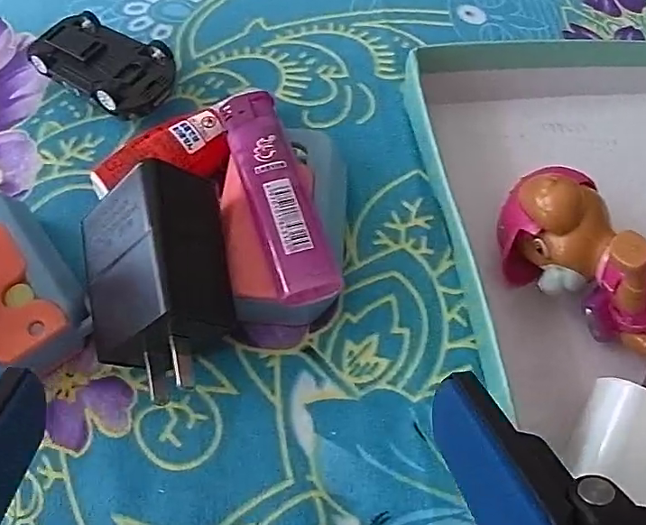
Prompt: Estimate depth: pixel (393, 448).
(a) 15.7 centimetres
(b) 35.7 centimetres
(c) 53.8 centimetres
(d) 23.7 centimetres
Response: a

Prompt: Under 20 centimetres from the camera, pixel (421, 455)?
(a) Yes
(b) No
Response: a

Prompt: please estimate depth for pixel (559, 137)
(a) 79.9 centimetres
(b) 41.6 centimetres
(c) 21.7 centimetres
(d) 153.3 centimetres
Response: c

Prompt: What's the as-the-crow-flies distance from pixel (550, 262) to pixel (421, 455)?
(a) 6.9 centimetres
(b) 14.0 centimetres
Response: a

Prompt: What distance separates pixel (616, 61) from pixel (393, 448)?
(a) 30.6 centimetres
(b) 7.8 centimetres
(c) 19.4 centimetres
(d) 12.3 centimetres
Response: c

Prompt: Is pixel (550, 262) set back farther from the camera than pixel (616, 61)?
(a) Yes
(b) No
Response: b

